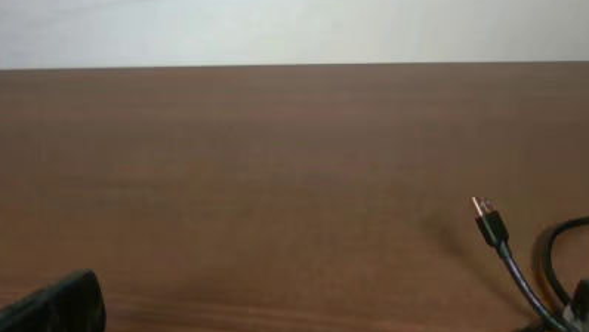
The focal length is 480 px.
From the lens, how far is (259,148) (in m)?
0.476

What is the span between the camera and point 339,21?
23.58 inches

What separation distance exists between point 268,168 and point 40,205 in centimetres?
19.8

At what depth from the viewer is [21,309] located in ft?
0.264

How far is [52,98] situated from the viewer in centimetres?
63.3

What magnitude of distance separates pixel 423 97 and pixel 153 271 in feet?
1.109

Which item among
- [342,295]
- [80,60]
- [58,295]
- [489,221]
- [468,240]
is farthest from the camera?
[80,60]

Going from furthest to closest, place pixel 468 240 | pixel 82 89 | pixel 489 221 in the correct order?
pixel 82 89 → pixel 468 240 → pixel 489 221

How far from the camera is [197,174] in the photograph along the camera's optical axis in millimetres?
453

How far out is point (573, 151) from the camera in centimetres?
41.2

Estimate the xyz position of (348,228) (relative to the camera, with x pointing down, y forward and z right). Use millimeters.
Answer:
(47, 366, 42)

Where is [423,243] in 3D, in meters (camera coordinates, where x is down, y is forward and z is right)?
(0.056, 0.342, 0.093)

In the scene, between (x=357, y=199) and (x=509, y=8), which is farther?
(x=509, y=8)

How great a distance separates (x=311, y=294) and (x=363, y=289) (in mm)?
34

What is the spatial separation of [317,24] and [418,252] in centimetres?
36.7

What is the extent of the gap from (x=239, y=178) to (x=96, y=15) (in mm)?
377

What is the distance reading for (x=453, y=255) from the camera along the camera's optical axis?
1.080 ft

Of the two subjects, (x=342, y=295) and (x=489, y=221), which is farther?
(x=342, y=295)

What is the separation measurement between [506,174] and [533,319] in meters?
0.149

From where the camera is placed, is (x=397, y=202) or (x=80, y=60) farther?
(x=80, y=60)

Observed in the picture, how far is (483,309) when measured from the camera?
0.954ft

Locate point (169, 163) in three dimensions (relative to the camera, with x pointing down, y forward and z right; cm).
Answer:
(-0.3, 47.3, -11.8)

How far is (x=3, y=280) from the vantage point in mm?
366
